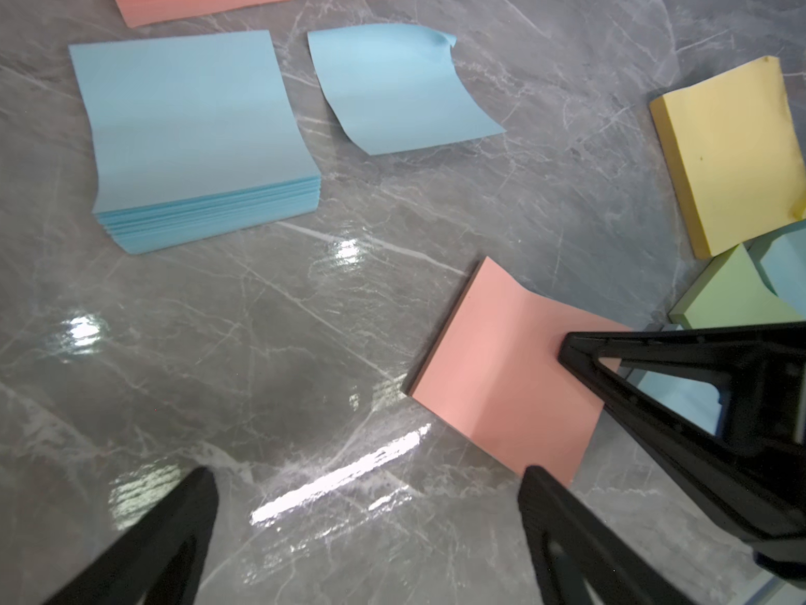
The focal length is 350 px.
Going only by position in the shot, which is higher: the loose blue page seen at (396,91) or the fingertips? the loose blue page seen at (396,91)
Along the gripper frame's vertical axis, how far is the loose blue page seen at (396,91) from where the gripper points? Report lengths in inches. up by 3.6 in
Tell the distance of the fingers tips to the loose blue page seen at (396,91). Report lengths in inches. 6.4 in
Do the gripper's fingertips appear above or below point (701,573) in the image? above
